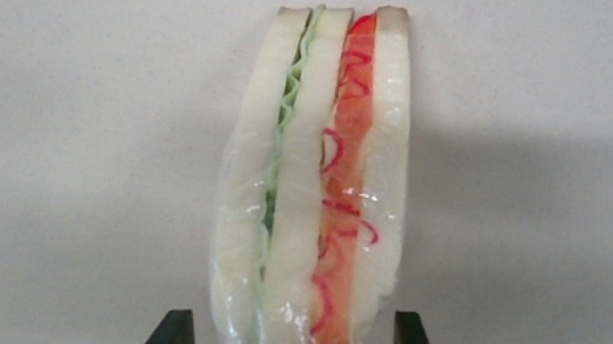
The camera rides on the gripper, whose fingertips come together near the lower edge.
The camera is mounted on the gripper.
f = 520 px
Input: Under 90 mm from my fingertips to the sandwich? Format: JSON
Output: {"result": true}
